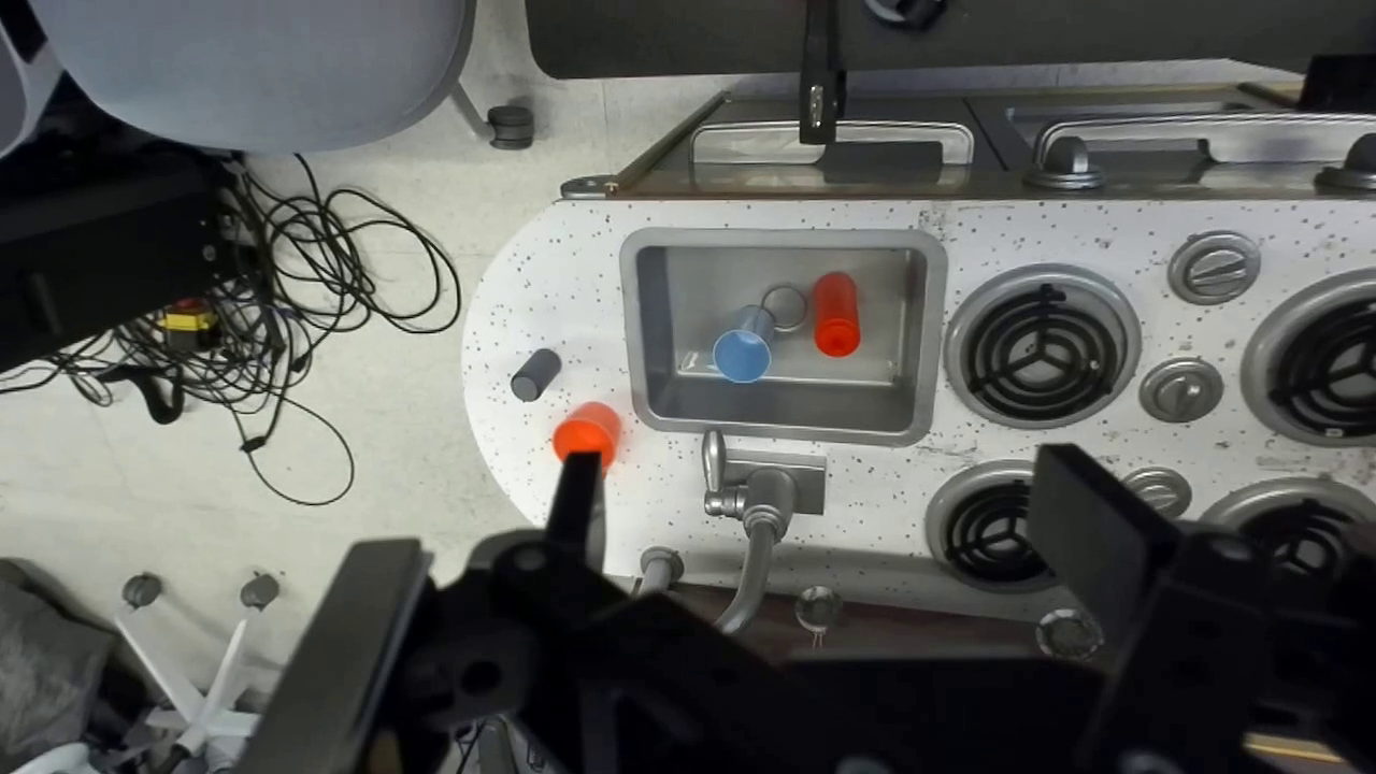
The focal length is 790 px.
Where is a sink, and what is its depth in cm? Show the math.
Position in the image: (796, 405)
Endpoints: (626, 334), (940, 338)
Size in the image = sqrt((940 - 626)**2 + (338 - 334)**2) = 314 px
Actual size ~ 25.6 cm
Distance = focal length * actual size / size in the image = 790 * 25.6 / 314 = 64.4 cm
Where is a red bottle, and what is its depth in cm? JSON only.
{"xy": [835, 311], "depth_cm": 59.0}
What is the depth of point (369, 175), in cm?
125.4
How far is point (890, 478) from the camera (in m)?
0.644
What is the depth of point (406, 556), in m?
0.109
